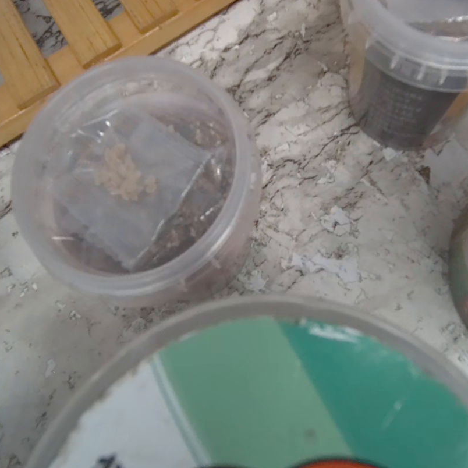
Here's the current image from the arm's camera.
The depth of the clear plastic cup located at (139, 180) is 0.12 m.
